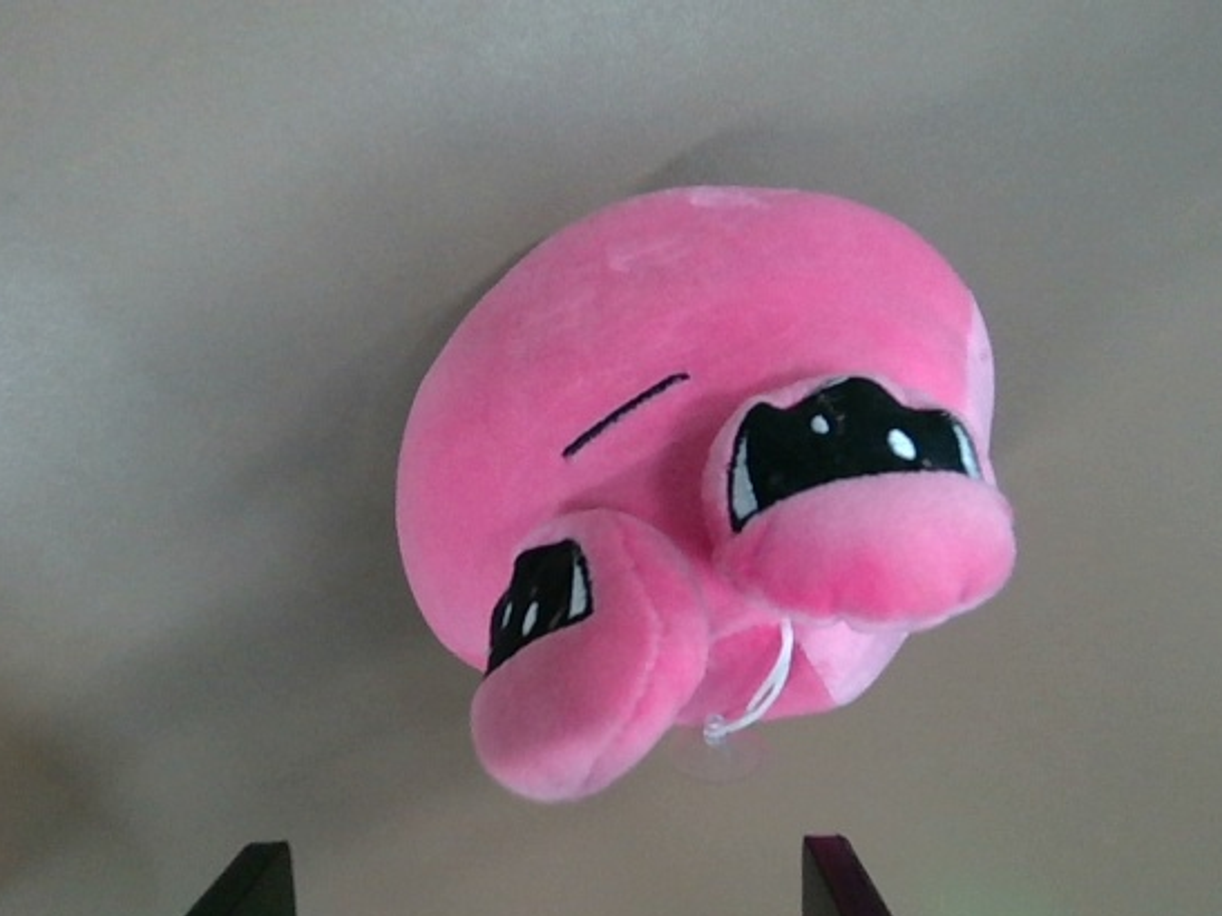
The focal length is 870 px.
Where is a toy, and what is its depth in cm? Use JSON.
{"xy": [698, 470], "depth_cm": 18.0}
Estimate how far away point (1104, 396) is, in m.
0.333
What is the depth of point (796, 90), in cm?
27.8
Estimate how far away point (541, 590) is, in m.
0.173
